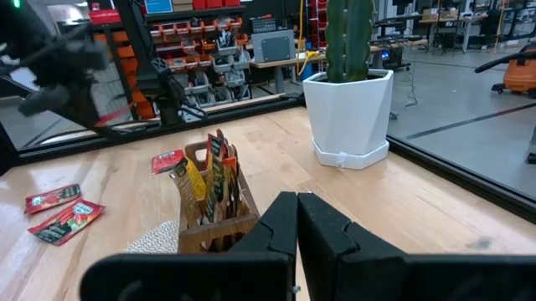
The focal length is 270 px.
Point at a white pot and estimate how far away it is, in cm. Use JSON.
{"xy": [348, 105], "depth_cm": 40.0}
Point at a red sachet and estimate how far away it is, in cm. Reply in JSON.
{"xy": [62, 226], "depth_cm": 38.0}
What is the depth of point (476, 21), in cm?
429.9
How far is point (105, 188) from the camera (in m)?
0.471
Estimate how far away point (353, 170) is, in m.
0.446
